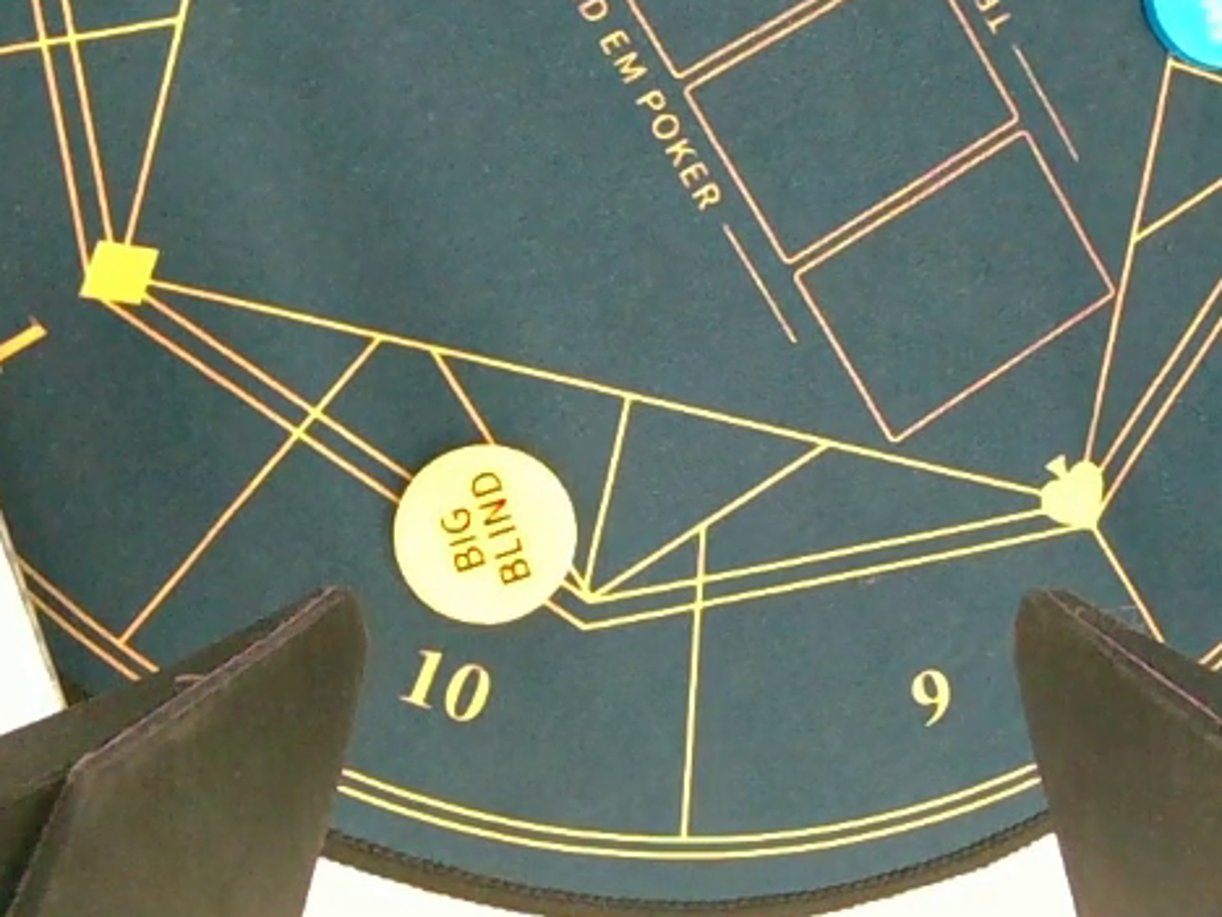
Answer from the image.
Does the yellow round BIG BLIND button fit in 4.7 inches of space side to side?
yes

Compute the depth of the yellow round BIG BLIND button in camera coordinates. Measure in inches.
12.5 inches

